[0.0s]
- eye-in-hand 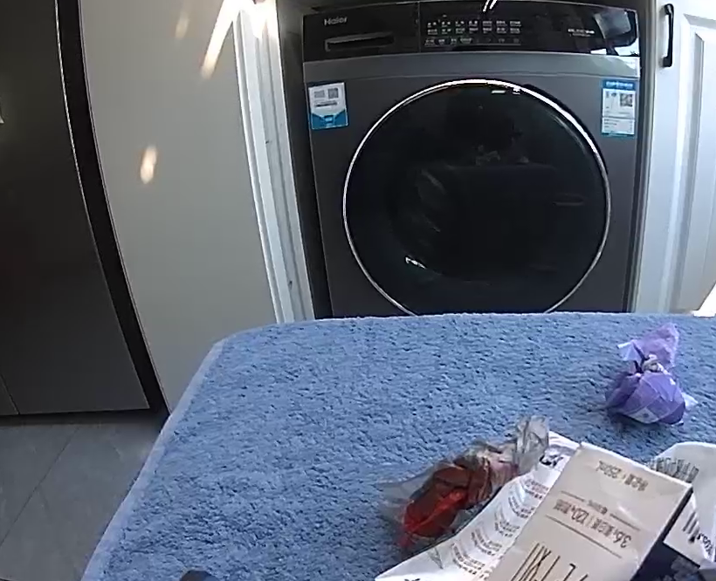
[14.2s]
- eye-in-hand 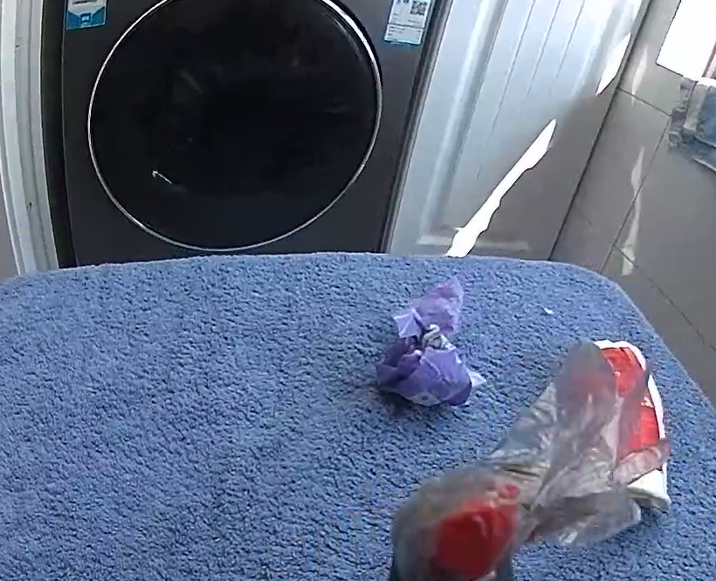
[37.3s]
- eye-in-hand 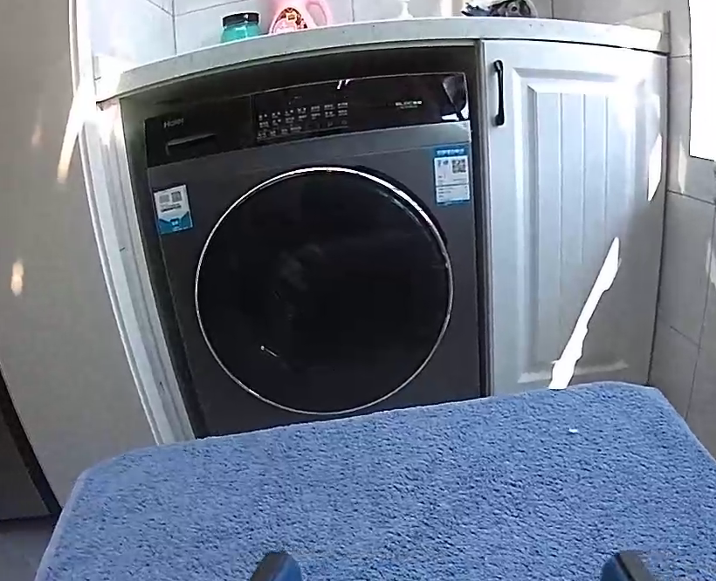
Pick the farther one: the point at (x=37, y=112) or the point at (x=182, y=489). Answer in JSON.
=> {"estimate": "point at (x=37, y=112)"}
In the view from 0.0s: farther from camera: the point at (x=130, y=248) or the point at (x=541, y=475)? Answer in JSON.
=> {"estimate": "point at (x=130, y=248)"}
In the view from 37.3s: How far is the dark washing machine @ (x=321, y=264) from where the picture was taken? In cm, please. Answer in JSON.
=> {"estimate_cm": 97.3}
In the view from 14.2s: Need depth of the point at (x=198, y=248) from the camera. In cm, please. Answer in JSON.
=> {"estimate_cm": 93.7}
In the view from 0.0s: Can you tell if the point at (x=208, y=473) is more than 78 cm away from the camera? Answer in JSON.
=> {"estimate": false}
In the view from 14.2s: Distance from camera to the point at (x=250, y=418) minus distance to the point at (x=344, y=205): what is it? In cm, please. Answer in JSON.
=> {"estimate_cm": -69.0}
